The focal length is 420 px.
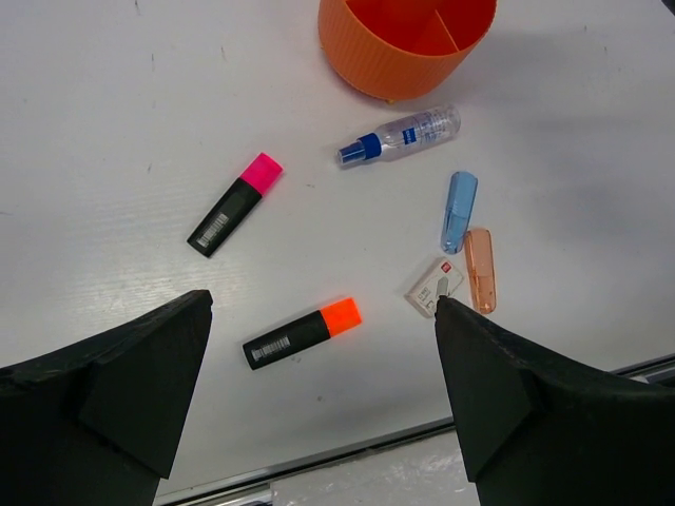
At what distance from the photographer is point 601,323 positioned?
444 millimetres

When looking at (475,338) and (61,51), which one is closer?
(475,338)

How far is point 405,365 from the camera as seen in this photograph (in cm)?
38.7

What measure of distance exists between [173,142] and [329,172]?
144 millimetres

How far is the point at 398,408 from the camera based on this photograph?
0.380m

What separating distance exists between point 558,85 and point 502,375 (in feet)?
1.648

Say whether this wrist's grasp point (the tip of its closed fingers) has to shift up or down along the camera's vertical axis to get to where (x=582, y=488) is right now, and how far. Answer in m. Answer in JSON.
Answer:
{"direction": "down", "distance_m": 0.019}

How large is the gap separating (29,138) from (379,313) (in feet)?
1.106

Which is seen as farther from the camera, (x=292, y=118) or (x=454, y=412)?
(x=292, y=118)

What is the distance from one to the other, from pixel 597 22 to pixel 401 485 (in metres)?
0.577

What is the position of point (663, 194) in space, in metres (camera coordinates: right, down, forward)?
(0.390, -0.075, 0.489)

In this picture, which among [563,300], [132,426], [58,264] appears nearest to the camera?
[132,426]

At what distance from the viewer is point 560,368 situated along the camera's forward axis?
0.262 ft

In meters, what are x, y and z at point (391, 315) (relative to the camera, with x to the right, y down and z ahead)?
(0.051, 0.055, 0.391)

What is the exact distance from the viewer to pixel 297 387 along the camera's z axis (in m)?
0.363

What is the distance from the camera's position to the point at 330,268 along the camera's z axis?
0.385 meters

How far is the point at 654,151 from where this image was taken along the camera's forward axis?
496 millimetres

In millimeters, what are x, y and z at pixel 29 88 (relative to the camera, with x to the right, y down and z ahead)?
(-263, -144, 349)

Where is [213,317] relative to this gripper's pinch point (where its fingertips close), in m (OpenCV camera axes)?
(-0.100, 0.035, 0.206)

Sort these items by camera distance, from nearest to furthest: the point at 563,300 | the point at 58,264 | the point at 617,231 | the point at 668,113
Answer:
the point at 58,264, the point at 563,300, the point at 617,231, the point at 668,113

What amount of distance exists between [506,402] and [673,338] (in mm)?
514

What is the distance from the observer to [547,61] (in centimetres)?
47.9

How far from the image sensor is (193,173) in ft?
1.212

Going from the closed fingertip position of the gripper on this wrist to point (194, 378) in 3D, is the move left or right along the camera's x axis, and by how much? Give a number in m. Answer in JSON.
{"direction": "left", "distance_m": 0.041}

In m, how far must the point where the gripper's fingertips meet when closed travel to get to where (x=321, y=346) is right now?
0.232

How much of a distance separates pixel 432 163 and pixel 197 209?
23.5 centimetres

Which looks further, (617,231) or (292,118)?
(617,231)
